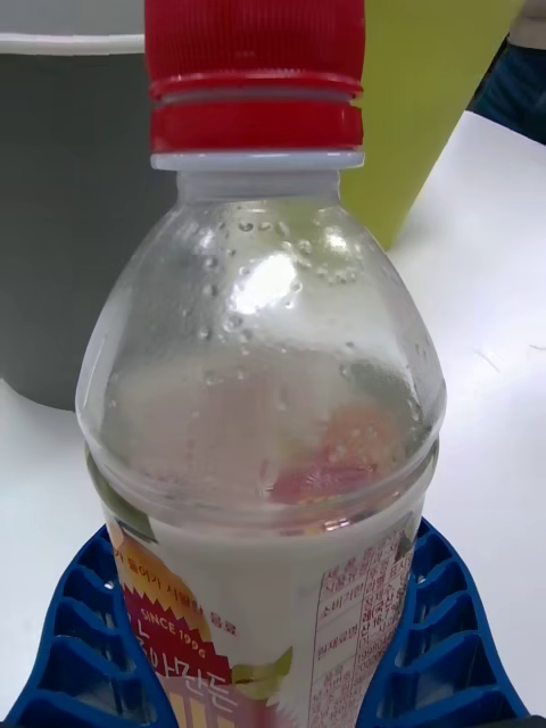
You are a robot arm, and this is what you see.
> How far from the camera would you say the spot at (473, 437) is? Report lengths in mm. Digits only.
343
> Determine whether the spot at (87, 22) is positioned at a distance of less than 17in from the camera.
Yes.
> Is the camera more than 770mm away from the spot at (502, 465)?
No.
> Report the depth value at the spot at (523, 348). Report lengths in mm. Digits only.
411
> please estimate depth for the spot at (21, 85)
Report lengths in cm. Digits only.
13.6
